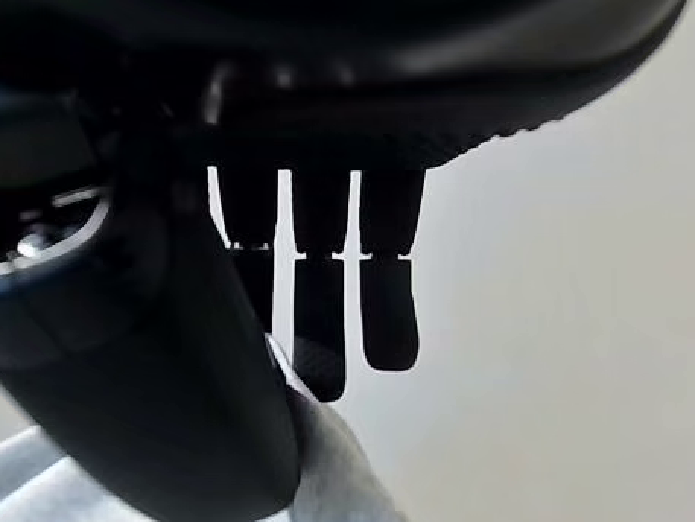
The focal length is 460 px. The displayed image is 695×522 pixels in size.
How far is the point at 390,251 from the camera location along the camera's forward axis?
0.14m

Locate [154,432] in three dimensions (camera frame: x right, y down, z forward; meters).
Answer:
(-0.031, 0.027, 0.068)

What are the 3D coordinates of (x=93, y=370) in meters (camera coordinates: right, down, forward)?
(-0.035, 0.015, 0.059)

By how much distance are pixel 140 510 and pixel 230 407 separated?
1.23 inches

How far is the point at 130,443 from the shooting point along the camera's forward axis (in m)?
0.07

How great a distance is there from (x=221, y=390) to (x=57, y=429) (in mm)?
26

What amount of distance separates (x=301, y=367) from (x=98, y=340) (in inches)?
3.00

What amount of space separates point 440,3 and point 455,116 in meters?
0.02

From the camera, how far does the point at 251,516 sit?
0.09 meters

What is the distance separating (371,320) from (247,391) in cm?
6.8

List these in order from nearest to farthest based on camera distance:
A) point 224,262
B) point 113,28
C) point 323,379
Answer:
point 113,28 < point 224,262 < point 323,379

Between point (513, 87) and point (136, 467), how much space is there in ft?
0.26

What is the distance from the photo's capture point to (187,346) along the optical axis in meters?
0.06

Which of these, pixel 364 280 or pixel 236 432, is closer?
pixel 236 432

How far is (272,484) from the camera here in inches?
3.43

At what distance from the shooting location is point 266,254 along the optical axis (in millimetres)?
139

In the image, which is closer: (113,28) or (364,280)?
(113,28)

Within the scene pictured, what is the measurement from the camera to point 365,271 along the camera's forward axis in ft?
0.46

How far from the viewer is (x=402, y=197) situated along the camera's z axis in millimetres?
133

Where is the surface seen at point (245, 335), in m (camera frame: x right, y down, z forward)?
(-0.017, 0.012, 0.073)

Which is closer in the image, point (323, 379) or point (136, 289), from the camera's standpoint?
point (136, 289)

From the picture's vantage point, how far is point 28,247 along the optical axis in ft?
0.17

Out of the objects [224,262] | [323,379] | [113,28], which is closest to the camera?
[113,28]
